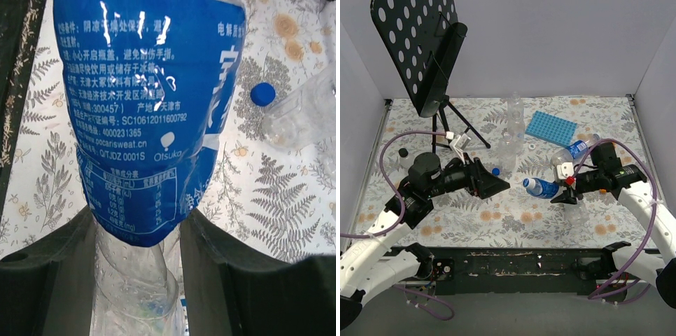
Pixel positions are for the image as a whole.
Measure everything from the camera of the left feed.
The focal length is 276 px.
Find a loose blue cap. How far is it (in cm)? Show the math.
Position in the image: (262, 94)
Edge pixels: (254, 103), (271, 85)
Size in pixels = √((271 − 254)² + (103 − 85)²) = 25 px
True size ≈ 3.2 cm
Depth = focal length × true size ÷ size in pixels = 276 × 3.2 ÷ 25 = 35.3 cm
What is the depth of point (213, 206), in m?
0.328
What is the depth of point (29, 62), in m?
0.341
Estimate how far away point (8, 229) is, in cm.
28.5
